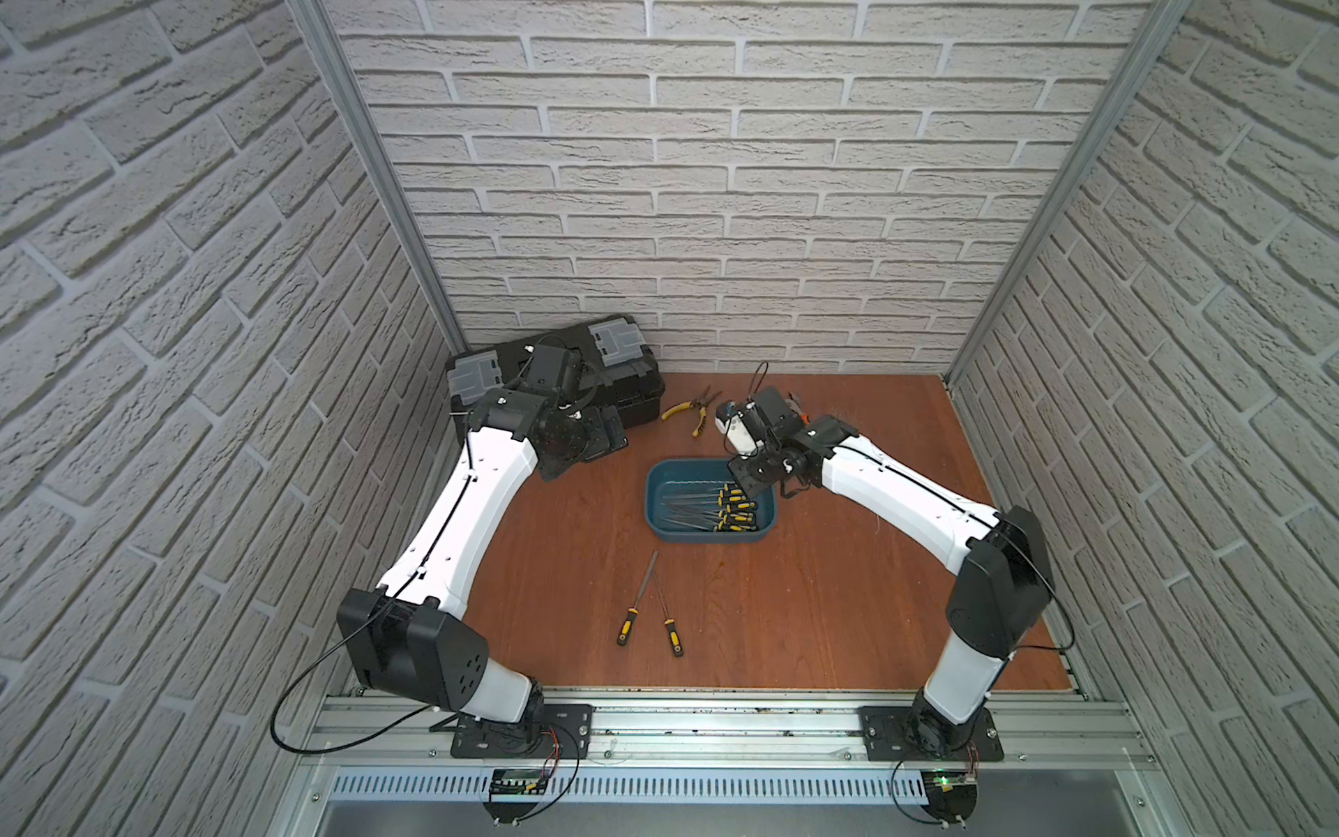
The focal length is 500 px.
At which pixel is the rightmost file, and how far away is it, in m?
(729, 511), 0.981 m
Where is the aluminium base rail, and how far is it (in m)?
(670, 750), 0.744 m
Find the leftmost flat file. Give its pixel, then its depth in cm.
(625, 632), 83.8 cm
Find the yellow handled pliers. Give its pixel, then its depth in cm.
(702, 400), 116.9 cm
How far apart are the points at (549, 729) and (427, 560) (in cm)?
46.0
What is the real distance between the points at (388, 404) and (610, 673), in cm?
62.1
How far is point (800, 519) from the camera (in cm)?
99.5
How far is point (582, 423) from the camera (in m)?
0.70
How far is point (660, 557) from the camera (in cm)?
93.5
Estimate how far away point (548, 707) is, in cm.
77.1
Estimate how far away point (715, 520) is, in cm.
96.1
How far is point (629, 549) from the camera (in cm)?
94.6
